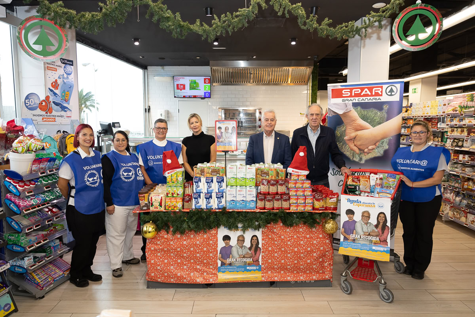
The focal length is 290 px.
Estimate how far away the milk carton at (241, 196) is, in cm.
283.6
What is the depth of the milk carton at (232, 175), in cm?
283.2
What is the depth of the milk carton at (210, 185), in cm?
282.0
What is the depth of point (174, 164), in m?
2.84
